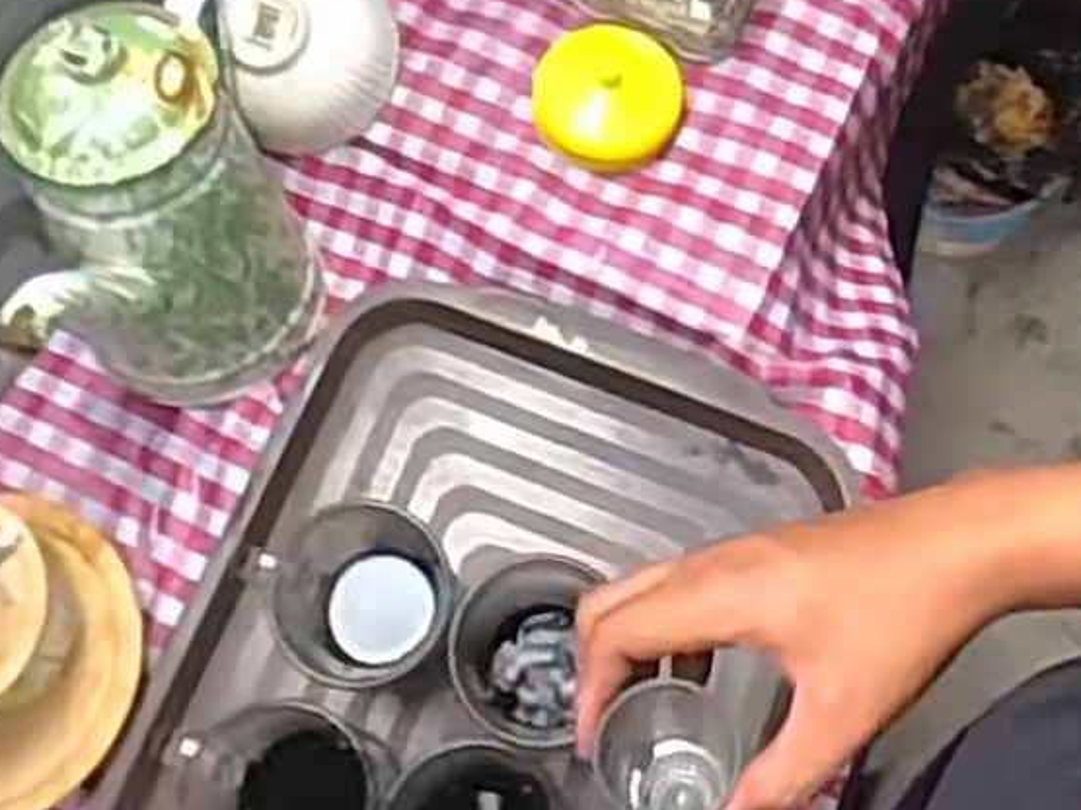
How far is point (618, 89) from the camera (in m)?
0.73
